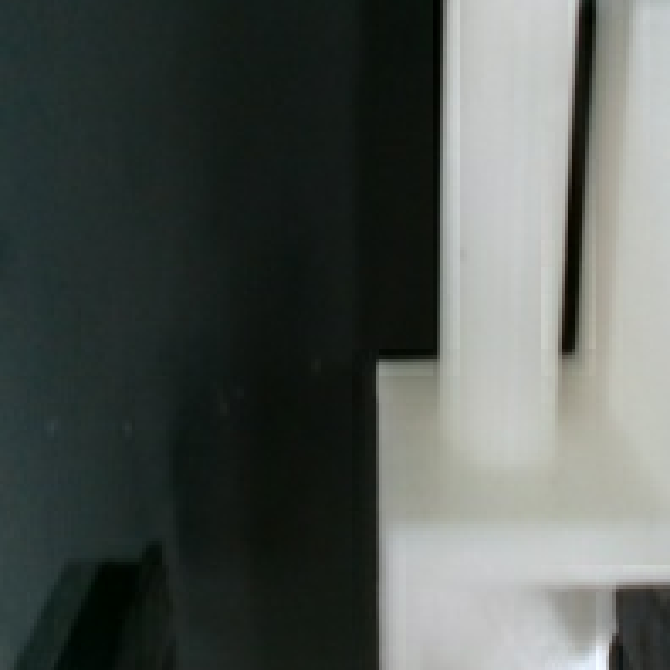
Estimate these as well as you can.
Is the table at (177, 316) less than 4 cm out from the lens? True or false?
false
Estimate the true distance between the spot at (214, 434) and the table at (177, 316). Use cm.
They're about 1.2 cm apart.
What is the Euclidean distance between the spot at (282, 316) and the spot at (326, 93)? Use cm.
Roughly 2.0 cm in a straight line.
